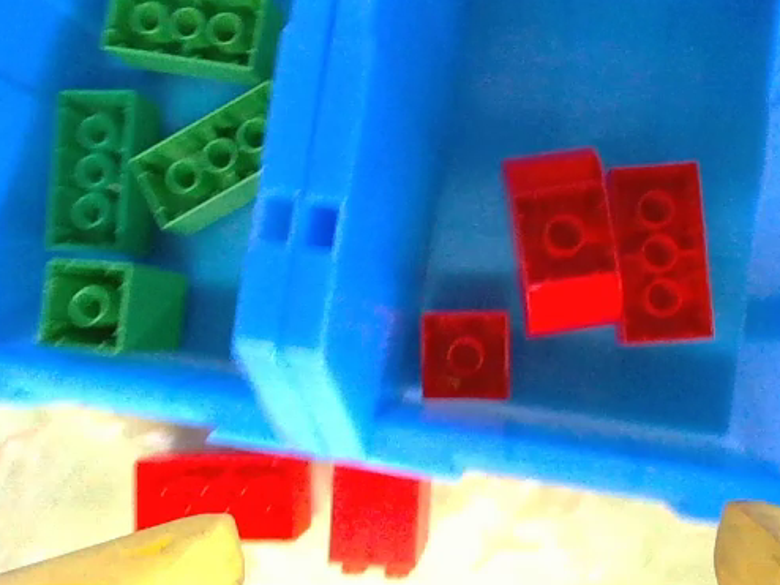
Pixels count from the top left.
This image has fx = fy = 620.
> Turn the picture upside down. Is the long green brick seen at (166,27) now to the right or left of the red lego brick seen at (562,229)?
Right
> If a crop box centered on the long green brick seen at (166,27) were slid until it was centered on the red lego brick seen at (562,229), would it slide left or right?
Right
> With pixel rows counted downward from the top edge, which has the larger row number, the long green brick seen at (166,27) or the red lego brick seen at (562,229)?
The red lego brick
